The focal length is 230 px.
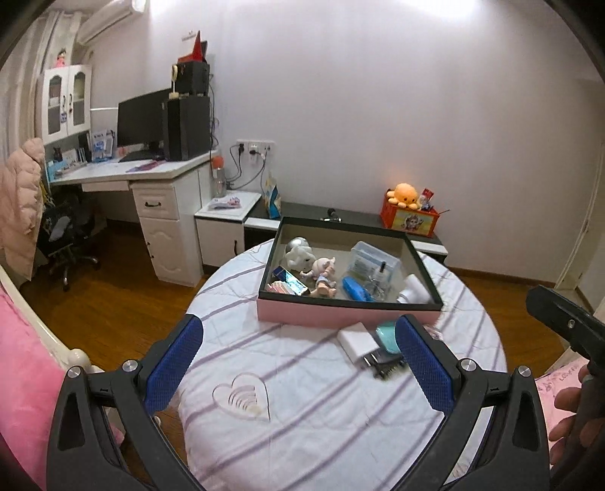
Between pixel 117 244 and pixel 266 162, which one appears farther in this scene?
pixel 117 244

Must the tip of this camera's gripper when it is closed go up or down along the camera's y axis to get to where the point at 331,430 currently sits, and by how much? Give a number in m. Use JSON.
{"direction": "down", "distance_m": 0.167}

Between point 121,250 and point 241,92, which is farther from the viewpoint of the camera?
point 121,250

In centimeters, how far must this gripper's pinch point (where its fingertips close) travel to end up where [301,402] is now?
17.4

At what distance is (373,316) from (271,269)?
183mm

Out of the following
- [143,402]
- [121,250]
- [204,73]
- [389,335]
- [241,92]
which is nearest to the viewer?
[143,402]

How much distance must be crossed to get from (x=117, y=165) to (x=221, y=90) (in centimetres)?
84.7

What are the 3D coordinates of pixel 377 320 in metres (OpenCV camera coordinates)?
(0.116, 0.104, 0.313)

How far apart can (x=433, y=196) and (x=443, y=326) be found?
1.328 meters

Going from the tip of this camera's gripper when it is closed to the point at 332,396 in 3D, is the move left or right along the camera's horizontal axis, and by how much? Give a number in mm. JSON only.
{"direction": "right", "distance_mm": 43}

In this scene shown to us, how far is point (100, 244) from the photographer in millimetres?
1594

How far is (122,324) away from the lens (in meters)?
1.009

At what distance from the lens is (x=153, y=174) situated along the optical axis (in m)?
0.949

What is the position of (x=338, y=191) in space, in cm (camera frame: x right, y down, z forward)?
(26.4, -36.6, 144.6)

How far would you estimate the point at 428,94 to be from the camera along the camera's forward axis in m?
1.022

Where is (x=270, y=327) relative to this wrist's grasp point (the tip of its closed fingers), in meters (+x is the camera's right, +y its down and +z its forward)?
(-0.038, 0.079, 0.192)

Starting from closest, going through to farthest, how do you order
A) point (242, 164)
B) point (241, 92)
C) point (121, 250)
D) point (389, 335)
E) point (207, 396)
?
point (207, 396) < point (389, 335) < point (241, 92) < point (242, 164) < point (121, 250)

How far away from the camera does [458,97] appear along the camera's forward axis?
38.37 inches

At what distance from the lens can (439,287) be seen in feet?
1.369

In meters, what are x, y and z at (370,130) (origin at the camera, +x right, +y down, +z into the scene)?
(0.438, -0.708, 1.217)

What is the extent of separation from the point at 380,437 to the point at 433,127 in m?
1.550

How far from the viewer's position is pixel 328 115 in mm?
1206

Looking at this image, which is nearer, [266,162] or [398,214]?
[398,214]

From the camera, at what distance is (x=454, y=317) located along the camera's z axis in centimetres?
34.6

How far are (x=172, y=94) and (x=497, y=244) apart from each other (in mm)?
2560

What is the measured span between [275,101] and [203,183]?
657 mm

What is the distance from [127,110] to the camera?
43.07 inches
